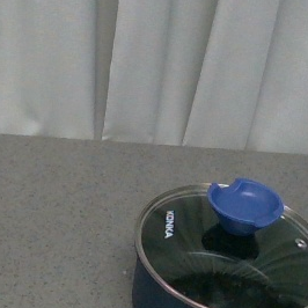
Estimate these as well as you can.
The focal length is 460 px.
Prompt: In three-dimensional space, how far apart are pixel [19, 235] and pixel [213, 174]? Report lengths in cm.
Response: 30.0 centimeters

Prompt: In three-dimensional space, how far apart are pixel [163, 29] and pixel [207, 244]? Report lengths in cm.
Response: 33.9 centimeters

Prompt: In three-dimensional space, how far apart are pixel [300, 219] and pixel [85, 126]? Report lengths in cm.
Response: 37.0 centimeters

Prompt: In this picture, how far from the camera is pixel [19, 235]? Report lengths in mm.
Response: 506 millimeters

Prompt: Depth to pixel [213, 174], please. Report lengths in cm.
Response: 67.9 centimeters

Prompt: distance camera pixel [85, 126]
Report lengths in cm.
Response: 70.6 centimeters

